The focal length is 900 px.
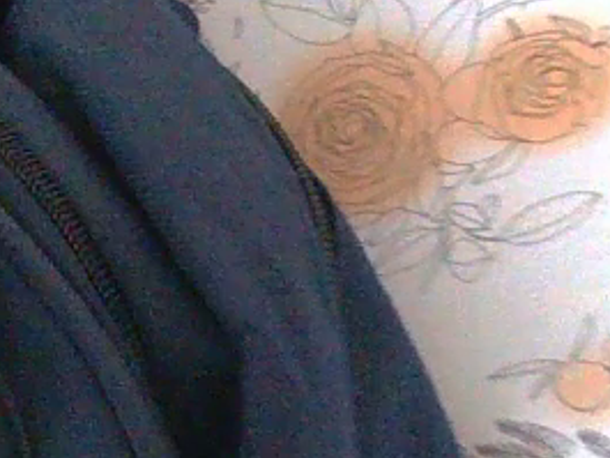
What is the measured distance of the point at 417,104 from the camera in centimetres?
22.0

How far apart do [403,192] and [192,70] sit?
0.223ft

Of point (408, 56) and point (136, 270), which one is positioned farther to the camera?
point (408, 56)

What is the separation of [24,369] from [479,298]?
110 millimetres

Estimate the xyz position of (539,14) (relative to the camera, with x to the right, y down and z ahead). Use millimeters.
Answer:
(52, -47, 218)

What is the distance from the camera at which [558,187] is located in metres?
0.206

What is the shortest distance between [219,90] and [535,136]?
8.0cm

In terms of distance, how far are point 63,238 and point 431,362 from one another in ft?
0.311

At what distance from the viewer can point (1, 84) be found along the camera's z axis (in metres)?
0.155

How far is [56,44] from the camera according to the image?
0.172 metres

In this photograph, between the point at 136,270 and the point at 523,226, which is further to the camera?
the point at 523,226

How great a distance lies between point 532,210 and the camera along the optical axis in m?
0.206

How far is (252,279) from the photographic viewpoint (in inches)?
5.79

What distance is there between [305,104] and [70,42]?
0.071 meters

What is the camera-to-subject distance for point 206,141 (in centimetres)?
15.8

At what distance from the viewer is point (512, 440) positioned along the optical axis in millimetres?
193

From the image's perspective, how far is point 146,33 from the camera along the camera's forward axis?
17.2 centimetres

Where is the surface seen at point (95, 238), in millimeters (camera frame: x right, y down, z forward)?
(-34, 1, 145)

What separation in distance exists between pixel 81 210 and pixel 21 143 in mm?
15

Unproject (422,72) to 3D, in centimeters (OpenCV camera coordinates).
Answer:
(2.6, -3.6, 22.1)
